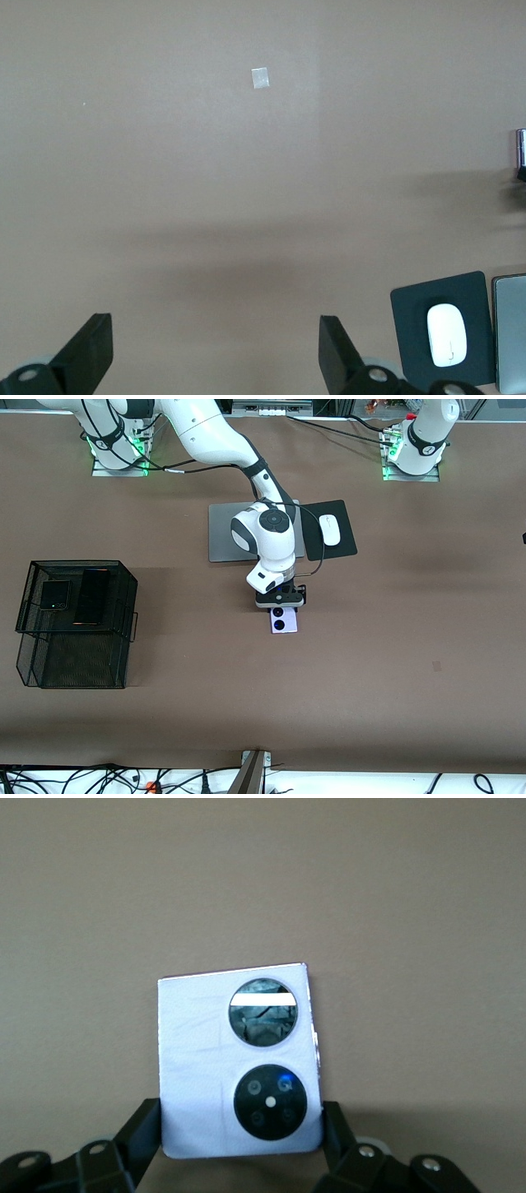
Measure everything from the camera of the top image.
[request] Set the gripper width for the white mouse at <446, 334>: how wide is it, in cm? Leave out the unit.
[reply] 6.0
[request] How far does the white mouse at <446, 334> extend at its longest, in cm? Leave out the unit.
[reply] 10.8
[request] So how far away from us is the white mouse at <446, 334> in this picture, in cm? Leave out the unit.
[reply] 57.4
